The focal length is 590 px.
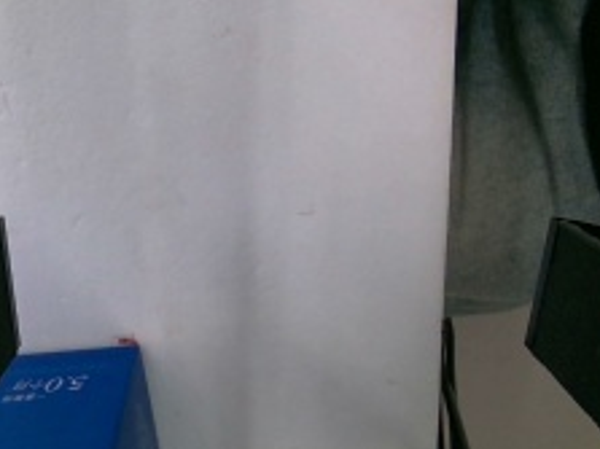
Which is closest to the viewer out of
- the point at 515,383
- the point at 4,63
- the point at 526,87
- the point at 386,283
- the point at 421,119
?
the point at 4,63

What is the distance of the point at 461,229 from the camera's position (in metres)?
0.391

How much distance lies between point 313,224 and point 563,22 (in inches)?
8.15

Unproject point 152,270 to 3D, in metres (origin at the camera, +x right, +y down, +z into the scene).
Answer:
(-0.067, 0.021, 0.257)

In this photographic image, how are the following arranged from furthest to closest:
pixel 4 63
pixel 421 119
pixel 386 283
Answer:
pixel 386 283, pixel 421 119, pixel 4 63

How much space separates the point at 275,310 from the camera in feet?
0.892

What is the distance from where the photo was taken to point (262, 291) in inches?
10.55

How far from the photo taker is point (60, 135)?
23.2cm

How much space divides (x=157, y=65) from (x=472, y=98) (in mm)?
230

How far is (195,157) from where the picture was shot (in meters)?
0.244

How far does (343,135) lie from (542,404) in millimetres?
1024

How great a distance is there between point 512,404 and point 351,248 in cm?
95.9

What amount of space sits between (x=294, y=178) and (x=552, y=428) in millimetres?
1073

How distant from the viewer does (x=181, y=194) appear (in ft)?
0.813

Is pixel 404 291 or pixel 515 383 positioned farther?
pixel 515 383

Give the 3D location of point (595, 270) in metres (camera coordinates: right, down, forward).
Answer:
(0.043, 0.007, 0.093)

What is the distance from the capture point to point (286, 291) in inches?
10.62

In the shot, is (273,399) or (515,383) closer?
(273,399)

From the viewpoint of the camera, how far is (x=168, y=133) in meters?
0.239

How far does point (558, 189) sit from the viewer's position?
38.0cm

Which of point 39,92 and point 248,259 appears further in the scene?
point 248,259

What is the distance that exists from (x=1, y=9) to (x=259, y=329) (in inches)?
6.89

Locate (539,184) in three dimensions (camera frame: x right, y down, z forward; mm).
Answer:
(145, -25, 382)
